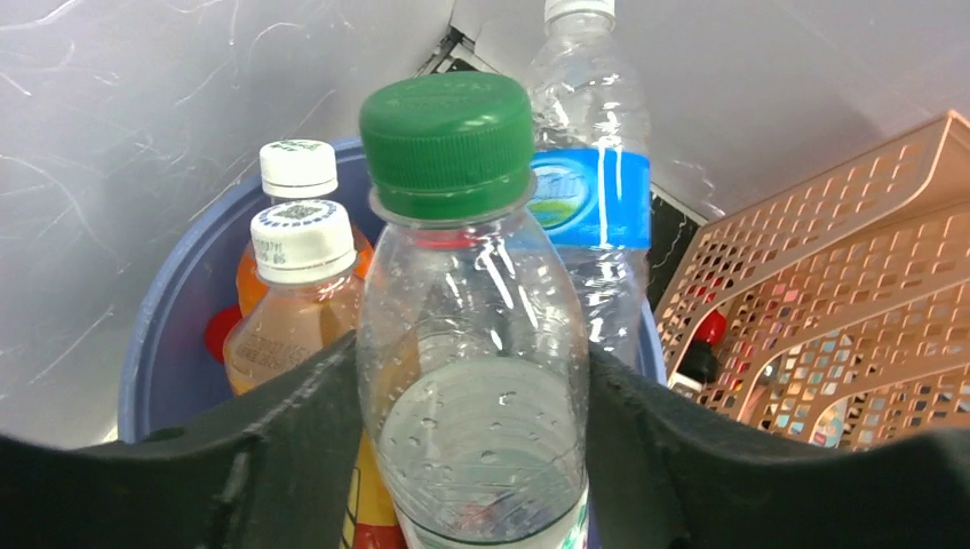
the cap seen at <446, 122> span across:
34 millimetres.
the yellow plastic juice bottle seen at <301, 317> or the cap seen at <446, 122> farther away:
The yellow plastic juice bottle.
